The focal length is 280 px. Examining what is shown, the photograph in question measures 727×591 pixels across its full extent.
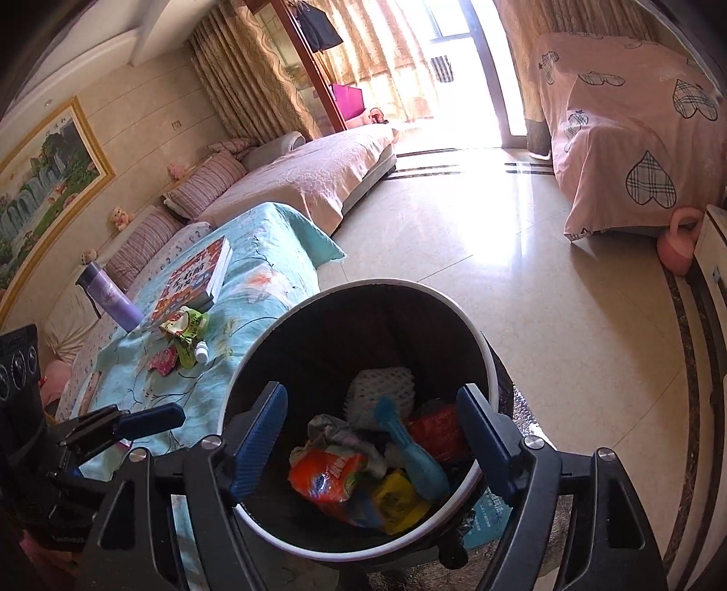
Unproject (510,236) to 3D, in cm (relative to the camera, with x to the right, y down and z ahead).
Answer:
(55.5, -29.9, 97.0)

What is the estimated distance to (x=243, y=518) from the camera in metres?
0.12

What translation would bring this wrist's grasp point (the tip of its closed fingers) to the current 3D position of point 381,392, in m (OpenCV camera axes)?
(0.010, 0.036, 0.118)

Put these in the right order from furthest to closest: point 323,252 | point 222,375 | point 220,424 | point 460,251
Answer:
point 460,251 → point 323,252 → point 222,375 → point 220,424

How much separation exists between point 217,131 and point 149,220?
1.26 meters

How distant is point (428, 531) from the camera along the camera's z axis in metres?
0.10

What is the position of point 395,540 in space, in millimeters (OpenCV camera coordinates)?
(12, 105, 97)

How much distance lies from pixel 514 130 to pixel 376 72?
2113mm

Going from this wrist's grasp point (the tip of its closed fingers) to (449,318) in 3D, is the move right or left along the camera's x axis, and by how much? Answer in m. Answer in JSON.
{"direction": "right", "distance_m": 0.053}

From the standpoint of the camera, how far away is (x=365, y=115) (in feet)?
8.75

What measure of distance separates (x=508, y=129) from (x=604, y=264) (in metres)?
1.36

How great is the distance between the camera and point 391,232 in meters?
1.26

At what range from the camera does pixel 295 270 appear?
0.46m

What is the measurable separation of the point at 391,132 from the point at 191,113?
2114 mm

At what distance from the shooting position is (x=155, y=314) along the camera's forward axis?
38.8 cm

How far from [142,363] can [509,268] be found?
3.393 ft

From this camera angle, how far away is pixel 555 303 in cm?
69.8

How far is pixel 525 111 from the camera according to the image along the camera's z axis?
3.865 feet

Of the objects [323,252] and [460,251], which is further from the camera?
[460,251]

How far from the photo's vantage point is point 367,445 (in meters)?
0.22

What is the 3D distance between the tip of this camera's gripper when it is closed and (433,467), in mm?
115

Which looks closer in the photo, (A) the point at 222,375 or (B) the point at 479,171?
(A) the point at 222,375

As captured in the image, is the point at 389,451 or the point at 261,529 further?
the point at 389,451

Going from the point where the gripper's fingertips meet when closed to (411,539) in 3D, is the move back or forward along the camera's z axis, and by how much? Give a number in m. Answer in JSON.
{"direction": "back", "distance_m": 0.035}

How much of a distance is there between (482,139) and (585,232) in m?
1.59

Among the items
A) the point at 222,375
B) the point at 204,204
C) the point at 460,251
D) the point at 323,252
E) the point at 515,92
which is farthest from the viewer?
the point at 204,204

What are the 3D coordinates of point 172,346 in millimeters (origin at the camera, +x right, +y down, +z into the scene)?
(-274, 48, 319)
